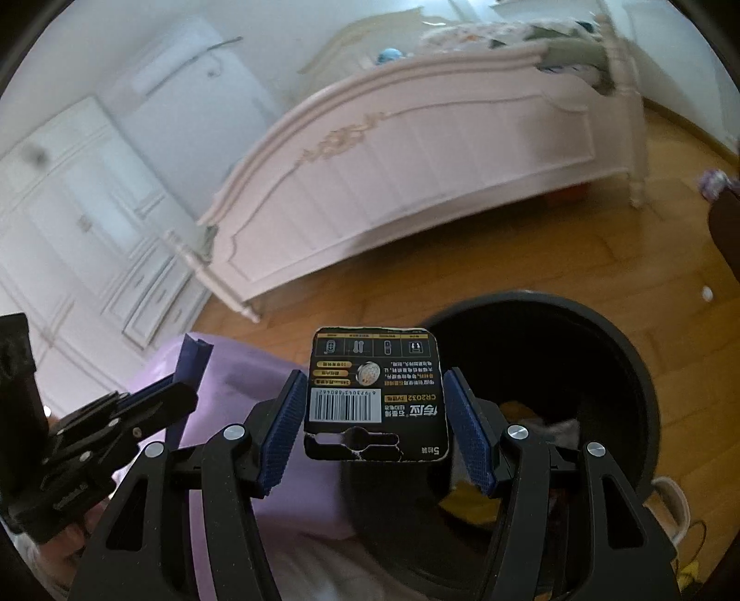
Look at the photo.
[request] quick check: the stiff card or pixel (x=384, y=292) closer to cam?
[reply] The stiff card.
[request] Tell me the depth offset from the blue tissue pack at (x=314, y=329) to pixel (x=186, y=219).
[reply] Not in frame.
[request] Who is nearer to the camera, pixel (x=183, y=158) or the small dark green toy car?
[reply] Small dark green toy car not visible.
